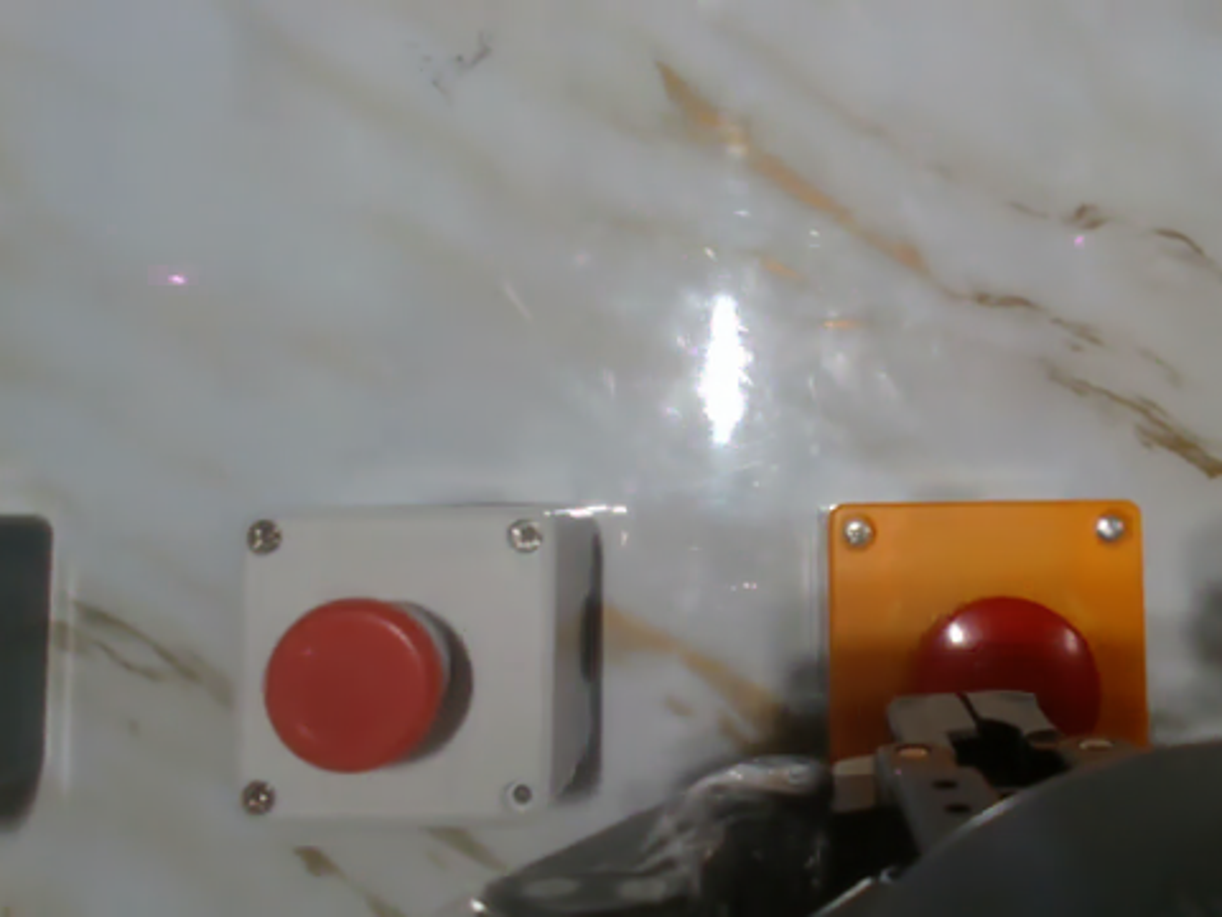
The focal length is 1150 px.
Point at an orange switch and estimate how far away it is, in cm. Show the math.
Pixel: (983, 589)
Edge pixels: (831, 631), (1141, 625)
Size in the image = √((1141 − 831)² + (631 − 625)²) = 310 px
Physical size ≈ 7.0 cm
Depth = focal length × physical size ÷ size in the image = 1150 × 7.0 ÷ 310 = 26.0 cm
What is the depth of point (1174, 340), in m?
0.331
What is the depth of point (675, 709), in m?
0.326
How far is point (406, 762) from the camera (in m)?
0.256
